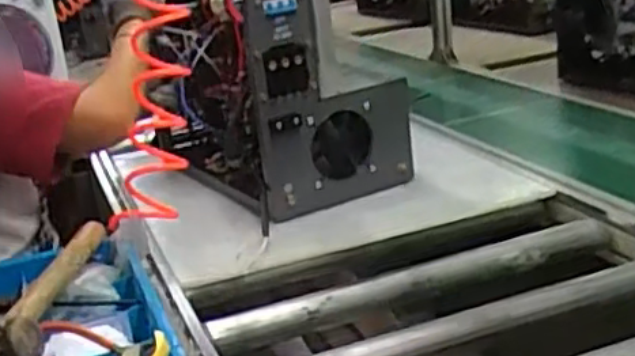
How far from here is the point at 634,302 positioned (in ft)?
3.79

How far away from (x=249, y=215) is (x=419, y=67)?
120.0cm

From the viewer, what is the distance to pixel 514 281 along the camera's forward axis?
1.25 metres

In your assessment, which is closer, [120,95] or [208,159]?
[120,95]

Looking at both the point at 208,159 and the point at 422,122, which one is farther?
the point at 422,122

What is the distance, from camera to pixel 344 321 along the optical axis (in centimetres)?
116.4

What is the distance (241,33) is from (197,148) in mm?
373

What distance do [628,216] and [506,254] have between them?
0.21m

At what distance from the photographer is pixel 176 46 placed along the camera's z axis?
156.9cm

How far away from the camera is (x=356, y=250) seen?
4.356 ft

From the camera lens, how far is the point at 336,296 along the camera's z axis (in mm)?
1158

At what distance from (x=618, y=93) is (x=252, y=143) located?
95.6 centimetres

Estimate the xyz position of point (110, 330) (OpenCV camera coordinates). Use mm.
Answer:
(-225, 167, 913)

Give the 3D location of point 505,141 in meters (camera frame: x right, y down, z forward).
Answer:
(0.387, -0.075, 1.789)

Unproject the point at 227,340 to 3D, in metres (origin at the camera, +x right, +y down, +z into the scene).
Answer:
(-0.118, 0.215, 1.115)

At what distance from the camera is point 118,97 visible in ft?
3.95

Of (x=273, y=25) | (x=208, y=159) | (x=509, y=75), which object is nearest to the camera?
(x=273, y=25)

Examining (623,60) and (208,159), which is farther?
(623,60)

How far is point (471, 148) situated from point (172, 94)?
1.982ft

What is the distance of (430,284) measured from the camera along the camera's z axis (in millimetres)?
1193

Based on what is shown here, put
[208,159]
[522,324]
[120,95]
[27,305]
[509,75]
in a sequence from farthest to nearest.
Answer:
[509,75], [208,159], [120,95], [522,324], [27,305]

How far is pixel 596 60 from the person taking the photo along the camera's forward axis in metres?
2.12

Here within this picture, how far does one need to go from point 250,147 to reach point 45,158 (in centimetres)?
41.8
